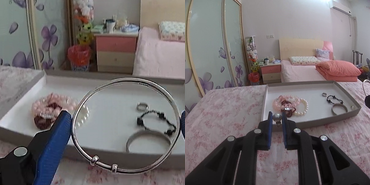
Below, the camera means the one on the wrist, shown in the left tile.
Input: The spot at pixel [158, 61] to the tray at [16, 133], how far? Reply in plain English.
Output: Looks like 121.9 centimeters.
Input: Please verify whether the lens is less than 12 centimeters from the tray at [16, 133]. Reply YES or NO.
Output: NO
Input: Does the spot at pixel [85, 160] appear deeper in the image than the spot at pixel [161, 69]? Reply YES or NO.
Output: NO
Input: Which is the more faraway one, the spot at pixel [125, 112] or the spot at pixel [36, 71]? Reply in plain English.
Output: I think the spot at pixel [36, 71].
